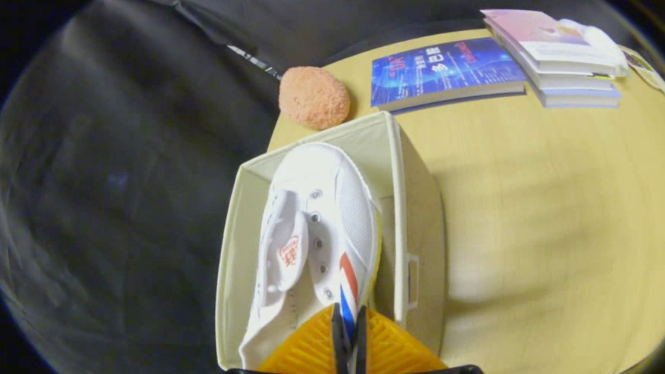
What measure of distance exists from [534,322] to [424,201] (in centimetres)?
21.8

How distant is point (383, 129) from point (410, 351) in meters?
0.185

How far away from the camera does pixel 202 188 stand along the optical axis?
579 mm

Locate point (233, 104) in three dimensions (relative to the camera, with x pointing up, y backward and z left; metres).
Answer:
(0.277, -0.643, 0.285)

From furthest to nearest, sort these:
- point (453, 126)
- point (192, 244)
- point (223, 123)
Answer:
point (223, 123) > point (192, 244) > point (453, 126)

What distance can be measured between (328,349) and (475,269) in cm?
23.9

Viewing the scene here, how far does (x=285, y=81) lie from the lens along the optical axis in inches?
18.76

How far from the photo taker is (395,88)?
39.6cm

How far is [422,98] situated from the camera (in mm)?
370

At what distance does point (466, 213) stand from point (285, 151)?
9.27 inches

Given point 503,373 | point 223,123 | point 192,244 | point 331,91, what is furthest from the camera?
point 223,123

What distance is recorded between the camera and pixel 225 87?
0.618 metres

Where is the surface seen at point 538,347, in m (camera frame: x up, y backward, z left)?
(-0.203, -0.147, -0.236)

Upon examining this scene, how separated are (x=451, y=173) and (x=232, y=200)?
286mm

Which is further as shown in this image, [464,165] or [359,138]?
[464,165]

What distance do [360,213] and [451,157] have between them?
0.828 ft

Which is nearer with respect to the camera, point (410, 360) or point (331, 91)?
point (410, 360)

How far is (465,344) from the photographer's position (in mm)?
206

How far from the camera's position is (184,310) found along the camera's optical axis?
0.492 m

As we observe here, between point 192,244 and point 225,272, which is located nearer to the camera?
point 225,272

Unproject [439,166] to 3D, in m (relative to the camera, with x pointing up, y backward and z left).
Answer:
(0.037, -0.333, -0.152)

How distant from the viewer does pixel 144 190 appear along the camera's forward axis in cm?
45.8

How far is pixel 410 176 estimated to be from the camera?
7.06 inches
